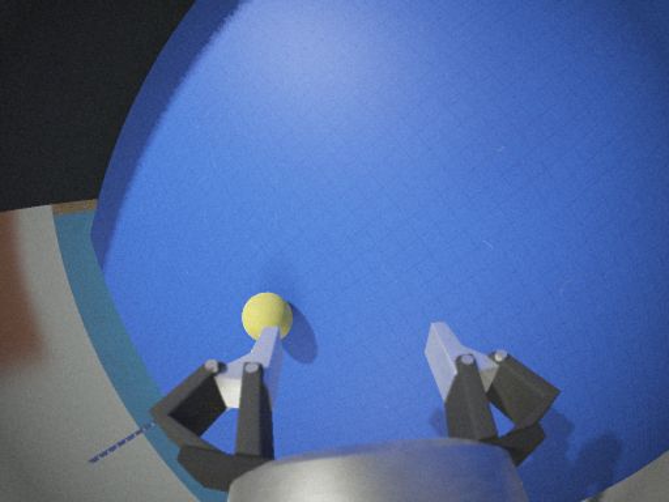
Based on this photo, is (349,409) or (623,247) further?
(349,409)

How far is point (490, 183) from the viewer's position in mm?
157

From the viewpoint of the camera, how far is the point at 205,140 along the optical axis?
0.827 feet

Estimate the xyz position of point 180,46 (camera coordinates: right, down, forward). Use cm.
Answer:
(-19.7, -26.2, 25.2)

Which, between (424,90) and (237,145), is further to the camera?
(237,145)

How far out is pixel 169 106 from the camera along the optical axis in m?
0.273

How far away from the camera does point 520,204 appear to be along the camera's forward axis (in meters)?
0.151

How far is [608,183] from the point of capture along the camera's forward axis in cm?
11.9

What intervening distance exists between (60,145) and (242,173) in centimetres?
49.4

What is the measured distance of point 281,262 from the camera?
0.236 metres

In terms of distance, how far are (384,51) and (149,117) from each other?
0.320 meters

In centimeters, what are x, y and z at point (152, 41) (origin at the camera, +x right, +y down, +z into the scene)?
(-32.3, -37.2, 31.9)

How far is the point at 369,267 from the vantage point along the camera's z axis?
0.204 m

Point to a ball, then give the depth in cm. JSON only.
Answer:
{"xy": [267, 314], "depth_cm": 20.7}

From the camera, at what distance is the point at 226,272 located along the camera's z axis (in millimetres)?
268

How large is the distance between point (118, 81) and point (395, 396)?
2.110 feet

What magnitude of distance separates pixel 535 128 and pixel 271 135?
0.663 ft

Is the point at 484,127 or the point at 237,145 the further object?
the point at 237,145
